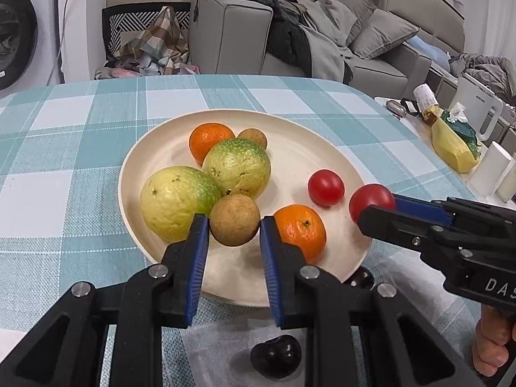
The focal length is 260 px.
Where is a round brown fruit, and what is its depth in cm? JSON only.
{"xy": [235, 215], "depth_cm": 11.4}
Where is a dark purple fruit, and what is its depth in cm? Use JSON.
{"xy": [274, 358], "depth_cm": 9.5}
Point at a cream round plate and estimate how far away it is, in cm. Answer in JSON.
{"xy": [232, 272], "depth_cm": 15.0}
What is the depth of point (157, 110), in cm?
29.4
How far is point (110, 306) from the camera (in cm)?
6.5
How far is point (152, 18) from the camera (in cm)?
128.1
